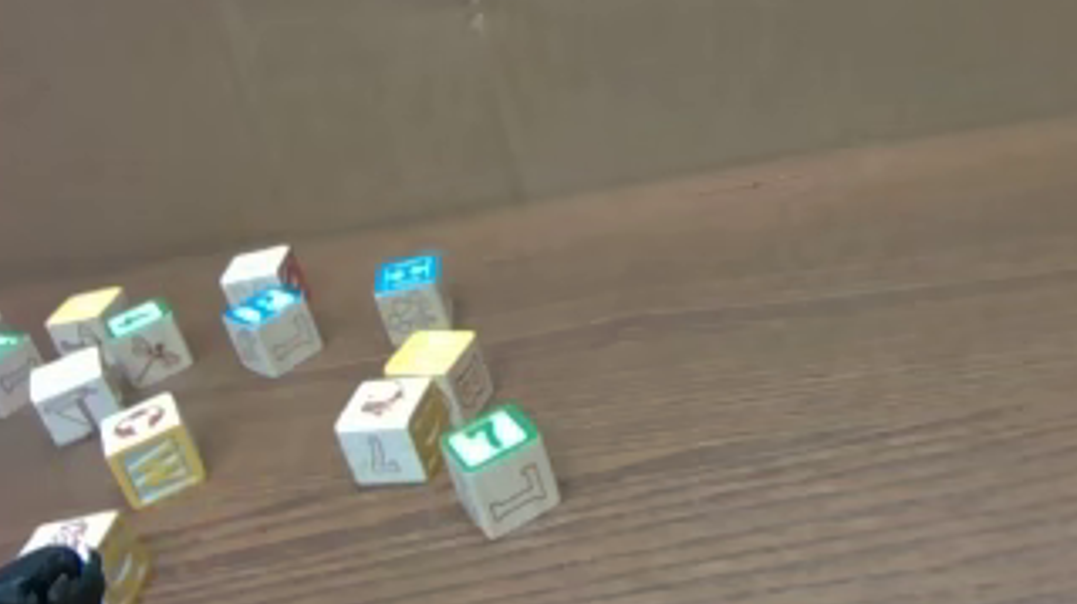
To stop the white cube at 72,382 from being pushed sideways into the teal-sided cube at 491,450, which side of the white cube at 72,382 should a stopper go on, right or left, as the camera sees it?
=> right
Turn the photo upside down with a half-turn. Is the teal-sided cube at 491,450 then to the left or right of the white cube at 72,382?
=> left
